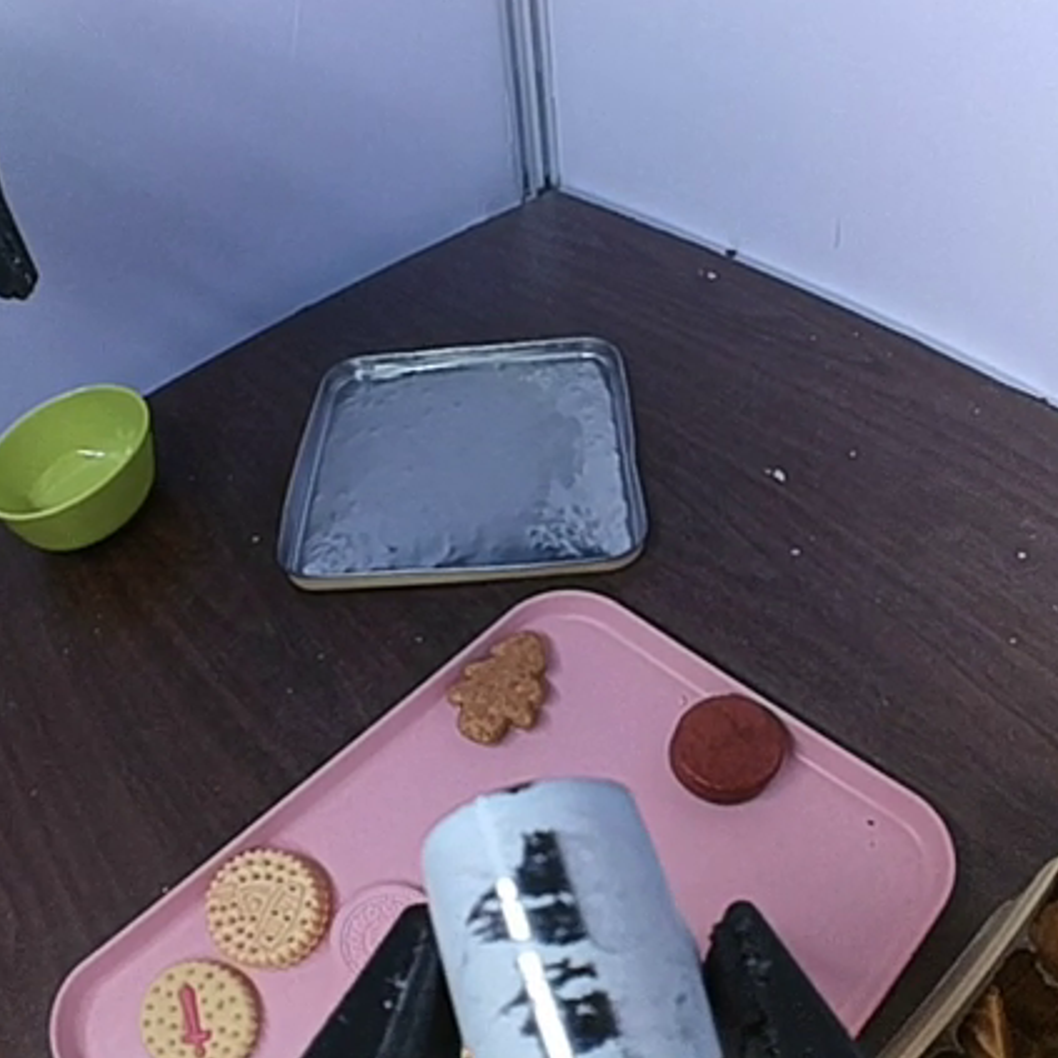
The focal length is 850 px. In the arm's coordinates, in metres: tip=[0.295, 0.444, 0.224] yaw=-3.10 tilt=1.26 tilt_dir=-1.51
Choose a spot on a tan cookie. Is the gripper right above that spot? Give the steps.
Tan cookie: at (201, 1011)
Going straight down, the gripper lands at: (581, 941)
Error right in the image ≈ -0.150 m
Error up in the image ≈ 0.026 m, ignoring height (the point only appears below the landing spot because of the viewpoint)
Image right, in the arm's axes = (cos(yaw), sin(yaw)) = (cos(-3.10), sin(-3.10)) = (-0.999, -0.042)
Image up, in the arm's axes = (-sin(yaw), cos(yaw)) = (0.042, -0.999)
Move = error right × image right + error up × image up = -0.150 × (-0.999, -0.042) + 0.026 × (0.042, -0.999) = (0.151, -0.020) m
Target = tip + move = (0.295, 0.444) + (0.151, -0.020) = (0.446, 0.424) m
Distance to move = √(0.151² + (-0.020)²) = 0.152 m
Lined up (within 0.02 m)? 0.152 ≥ 0.02, so no
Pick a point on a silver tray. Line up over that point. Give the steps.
Silver tray: at (458, 461)
Going straight down, the gripper lands at: (581, 941)
Error right in the image ≈ -0.076 m
Error up in the image ≈ 0.325 m
Image right, in the arm's axes = (cos(yaw), sin(yaw)) = (cos(-3.10), sin(-3.10)) = (-0.999, -0.042)
Image up, in the arm's axes = (-sin(yaw), cos(yaw)) = (0.042, -0.999)
Move = error right × image right + error up × image up = -0.076 × (-0.999, -0.042) + 0.325 × (0.042, -0.999) = (0.090, -0.321) m
Target = tip + move = (0.295, 0.444) + (0.090, -0.321) = (0.385, 0.123) m
Distance to move = √(0.090² + (-0.321)²) = 0.333 m
Lined up before the move (within 0.02 m)? 0.333 ≥ 0.02, so no
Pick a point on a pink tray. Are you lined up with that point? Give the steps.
Pink tray: at (841, 854)
Going straight down, the gripper lands at: (581, 941)
Error right in the image ≈ 0.088 m
Error up in the image ≈ 0.092 m
Image right, in the arm's axes = (cos(yaw), sin(yaw)) = (cos(-3.10), sin(-3.10)) = (-0.999, -0.042)
Image up, in the arm's axes = (-sin(yaw), cos(yaw)) = (0.042, -0.999)
Move = error right × image right + error up × image up = 0.088 × (-0.999, -0.042) + 0.092 × (0.042, -0.999) = (-0.084, -0.096) m
Target = tip + move = (0.295, 0.444) + (-0.084, -0.096) = (0.211, 0.348) m
Distance to move = √((-0.084)² + (-0.096)²) = 0.128 m
Lined up (within 0.02 m)? 0.128 ≥ 0.02, so no
